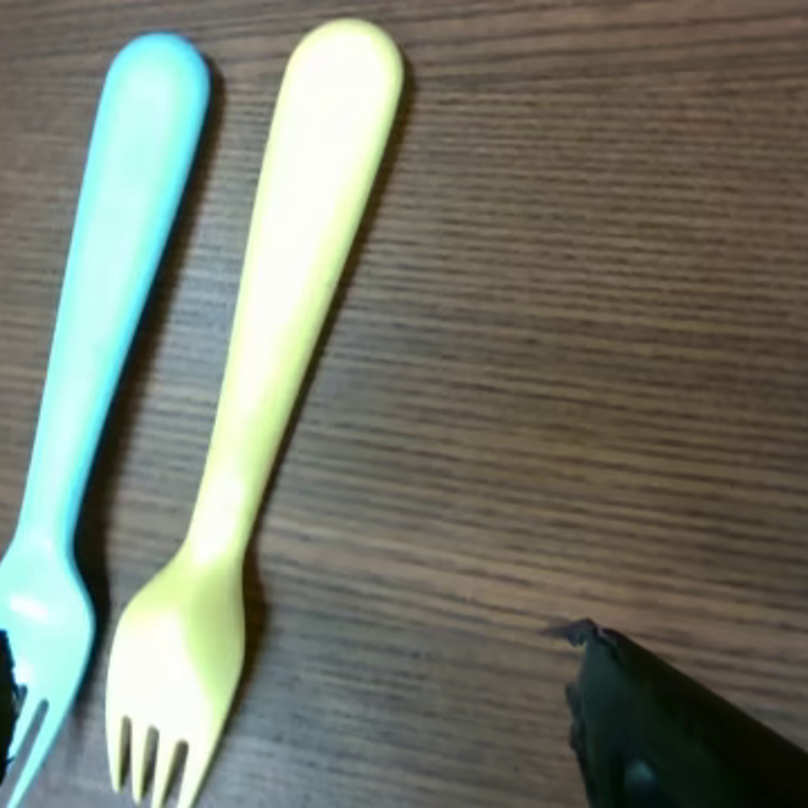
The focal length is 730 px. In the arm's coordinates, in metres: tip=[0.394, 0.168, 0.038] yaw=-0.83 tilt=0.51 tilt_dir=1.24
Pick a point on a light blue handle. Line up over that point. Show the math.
Light blue handle: pixel (155, 86)
Going straight down, the gripper lands at: (357, 578)
Gap right in the picture ~ -0.038 m
Gap up in the picture ~ 0.095 m
Picture right, in the arm's axes = (cos(yaw), sin(yaw)) = (cos(-0.83), sin(-0.83)) = (0.675, -0.738)
Picture up, in the arm's axes = (-sin(yaw), cos(yaw)) = (0.738, 0.675)
Move = gap right * picture right + gap up * picture up = -0.038 * (0.675, -0.738) + 0.095 * (0.738, 0.675) = (0.044, 0.092) m
New position = tip + move = (0.394, 0.168) + (0.044, 0.092) = (0.438, 0.260) m
Distance to move = sqrt(0.044**2 + 0.092**2) = 0.102 m
Lined up to begin with (within 0.02 m)? 0.102 >= 0.02, so no
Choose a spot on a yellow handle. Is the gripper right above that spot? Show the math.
Yellow handle: pixel (340, 88)
Going straight down, the gripper lands at: (357, 578)
Gap right in the picture ~ -0.002 m
Gap up in the picture ~ 0.091 m
Picture right, in the arm's axes = (cos(yaw), sin(yaw)) = (cos(-0.83), sin(-0.83)) = (0.675, -0.738)
Picture up, in the arm's axes = (-sin(yaw), cos(yaw)) = (0.738, 0.675)
Move = gap right * picture right + gap up * picture up = -0.002 * (0.675, -0.738) + 0.091 * (0.738, 0.675) = (0.066, 0.063) m
New position = tip + move = (0.394, 0.168) + (0.066, 0.063) = (0.460, 0.231) m
Distance to move = sqrt(0.066**2 + 0.063**2) = 0.091 m
Lined up (within 0.02 m)? 0.091 >= 0.02, so no
